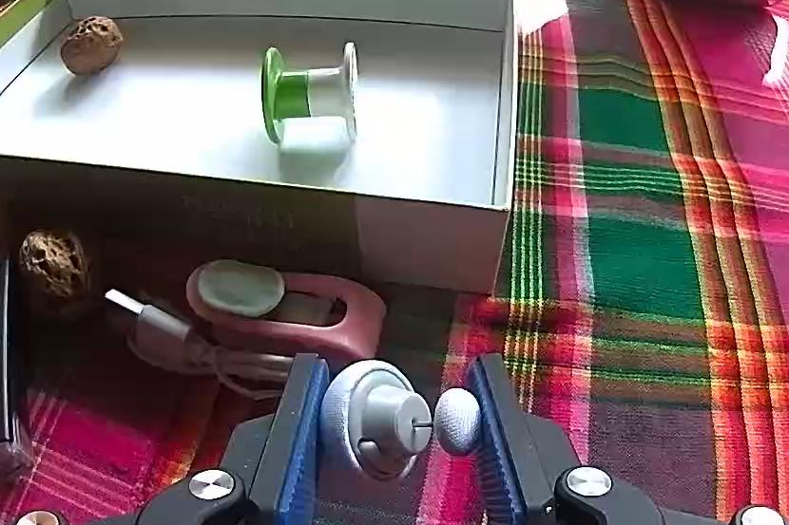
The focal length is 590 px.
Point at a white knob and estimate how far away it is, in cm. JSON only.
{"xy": [455, 418], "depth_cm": 10.2}
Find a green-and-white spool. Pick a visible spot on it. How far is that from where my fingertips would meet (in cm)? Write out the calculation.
Where the fingertips would meet: pixel (396, 386), depth ≈ 12.9 cm
Green-and-white spool: pixel (292, 92), depth ≈ 18.8 cm
Forward = object depth - fingertip depth = 18.8 - 12.9 = 5.9 cm
Right of the fingertips ≈ -3.4 cm
Down from the fingertips ≈ -8.0 cm
Straight-line distance = √(forward² + right² + down²) = √(5.9² + (-3.4)² + (-8.0)²) = 10.5 cm
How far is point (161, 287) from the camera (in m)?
0.161
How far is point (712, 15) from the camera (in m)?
0.285
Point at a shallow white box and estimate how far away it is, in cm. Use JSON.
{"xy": [155, 148], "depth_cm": 20.7}
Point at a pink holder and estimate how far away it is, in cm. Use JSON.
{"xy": [350, 341], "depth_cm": 13.4}
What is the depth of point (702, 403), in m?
0.138
